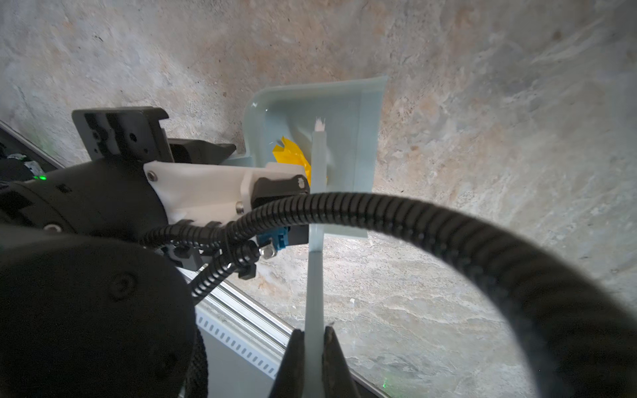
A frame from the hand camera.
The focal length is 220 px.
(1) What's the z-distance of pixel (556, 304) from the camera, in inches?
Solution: 1.4 inches.
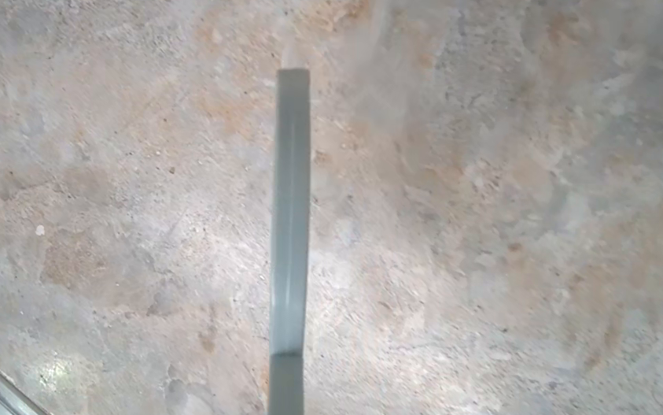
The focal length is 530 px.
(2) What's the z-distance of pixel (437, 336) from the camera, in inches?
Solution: 10.0 inches.
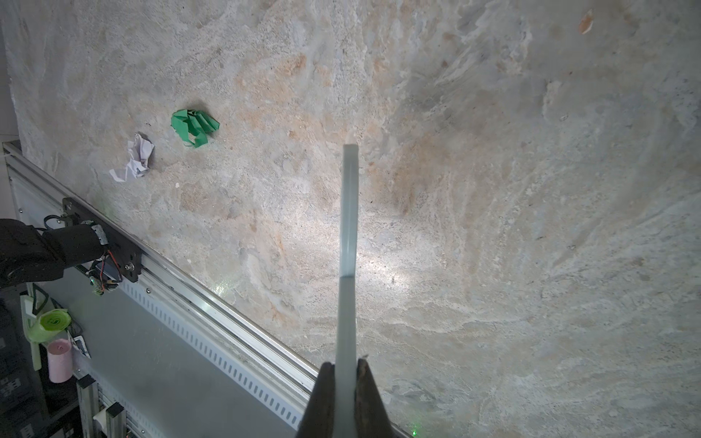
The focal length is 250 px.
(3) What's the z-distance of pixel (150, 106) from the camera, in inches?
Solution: 13.1 inches.
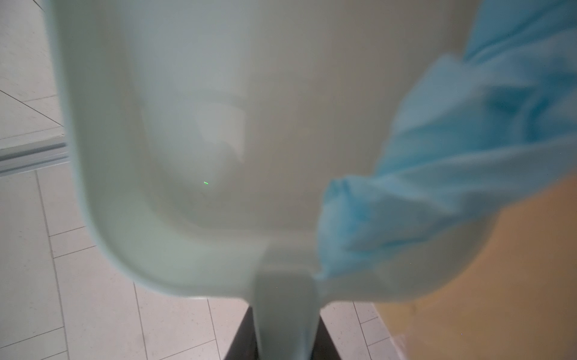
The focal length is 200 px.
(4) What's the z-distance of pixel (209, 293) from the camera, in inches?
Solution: 4.2 inches.
